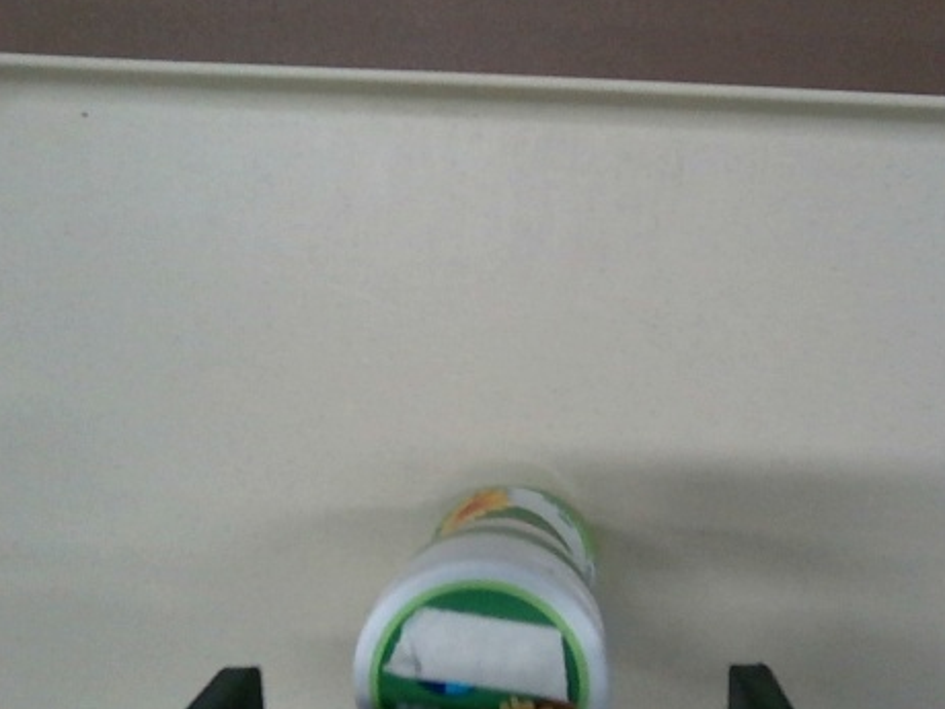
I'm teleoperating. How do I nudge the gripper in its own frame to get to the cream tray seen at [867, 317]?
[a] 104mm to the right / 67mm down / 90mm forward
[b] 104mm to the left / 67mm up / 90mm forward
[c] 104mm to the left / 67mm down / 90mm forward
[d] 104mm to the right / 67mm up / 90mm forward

d

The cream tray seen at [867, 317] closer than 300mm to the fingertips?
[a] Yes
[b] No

a

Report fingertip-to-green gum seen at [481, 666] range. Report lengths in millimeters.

9mm.

